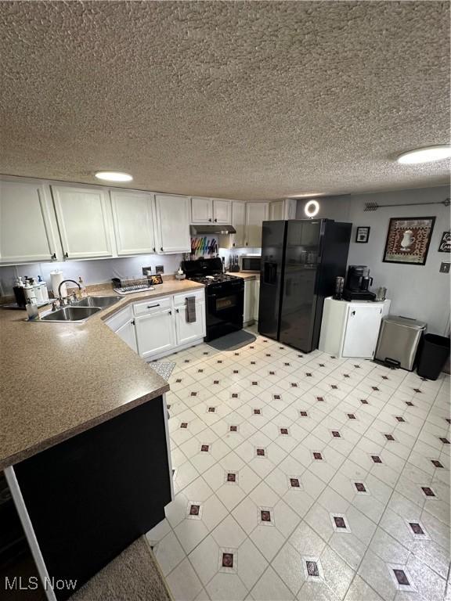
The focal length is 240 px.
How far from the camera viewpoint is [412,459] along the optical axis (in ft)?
6.06

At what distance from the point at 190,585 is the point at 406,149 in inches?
106

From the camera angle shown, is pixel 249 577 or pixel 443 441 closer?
pixel 249 577

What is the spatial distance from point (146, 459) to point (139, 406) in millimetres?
346

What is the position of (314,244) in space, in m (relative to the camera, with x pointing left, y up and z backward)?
(-1.13, 0.71, -3.01)

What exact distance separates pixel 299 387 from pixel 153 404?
6.36 ft

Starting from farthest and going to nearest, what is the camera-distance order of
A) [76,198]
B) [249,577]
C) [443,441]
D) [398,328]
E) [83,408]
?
[398,328]
[76,198]
[443,441]
[249,577]
[83,408]

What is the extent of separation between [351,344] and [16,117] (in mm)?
3709

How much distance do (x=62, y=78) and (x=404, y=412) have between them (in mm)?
3322

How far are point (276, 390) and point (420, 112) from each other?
244cm

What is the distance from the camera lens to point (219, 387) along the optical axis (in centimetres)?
267

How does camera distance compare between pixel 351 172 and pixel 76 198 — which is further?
pixel 76 198

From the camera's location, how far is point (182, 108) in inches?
38.0

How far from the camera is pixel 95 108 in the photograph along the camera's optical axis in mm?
952

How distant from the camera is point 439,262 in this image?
282cm

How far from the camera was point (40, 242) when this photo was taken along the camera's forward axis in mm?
2334

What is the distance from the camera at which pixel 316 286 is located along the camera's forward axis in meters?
3.13

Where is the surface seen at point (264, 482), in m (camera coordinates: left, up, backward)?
(-0.28, -1.29, -1.68)

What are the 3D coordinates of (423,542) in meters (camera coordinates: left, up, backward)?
(-1.13, -1.38, -1.35)

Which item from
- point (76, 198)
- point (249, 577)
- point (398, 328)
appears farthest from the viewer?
point (398, 328)

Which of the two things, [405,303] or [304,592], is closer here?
[304,592]

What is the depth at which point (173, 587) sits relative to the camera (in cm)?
118

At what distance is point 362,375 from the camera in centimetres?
293
